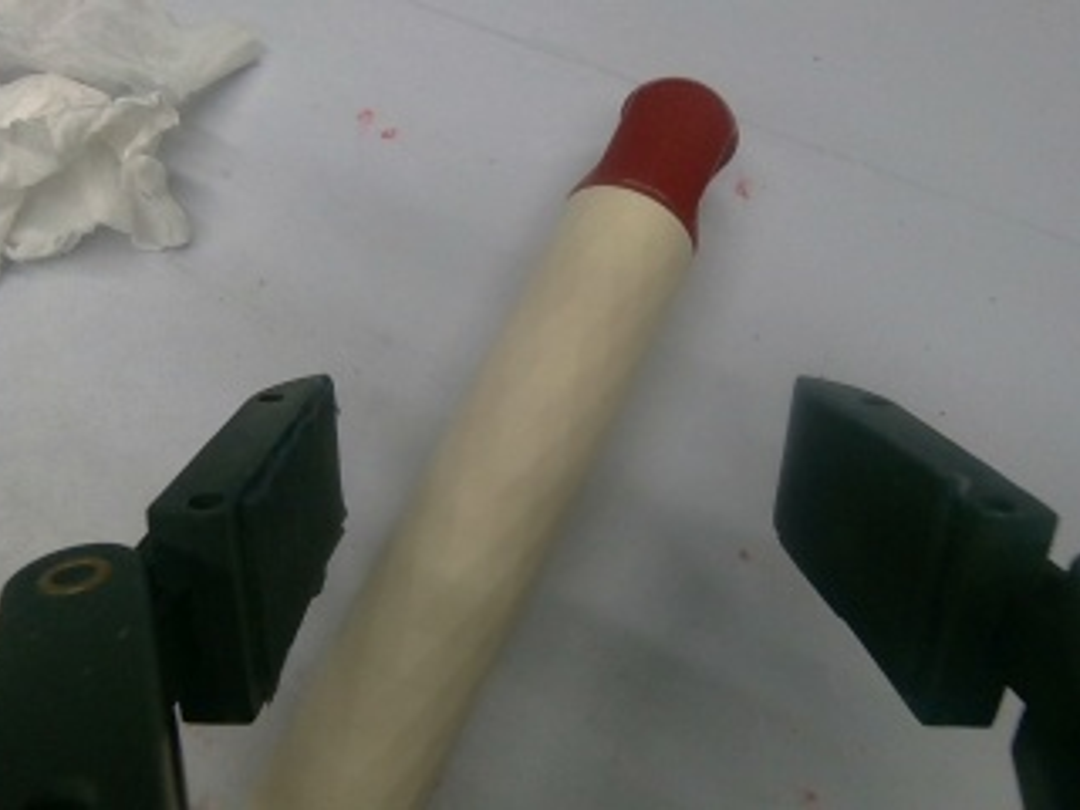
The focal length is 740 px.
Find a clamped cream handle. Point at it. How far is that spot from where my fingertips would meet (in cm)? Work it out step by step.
Where the fingertips would meet: at (559, 447), depth ≈ 11.2 cm
Clamped cream handle: at (362, 754), depth ≈ 10.0 cm
Forward = object depth − fingertip depth = 10.0 − 11.2 = -1.2 cm
Right of the fingertips ≈ -2.8 cm
Down from the fingertips ≈ 4.1 cm
Total distance = √(forward² + right² + down²) = √((-1.2)² + (-2.8)² + 4.1²) = 5.1 cm
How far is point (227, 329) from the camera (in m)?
0.127
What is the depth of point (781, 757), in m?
0.110
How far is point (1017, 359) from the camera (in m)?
0.138
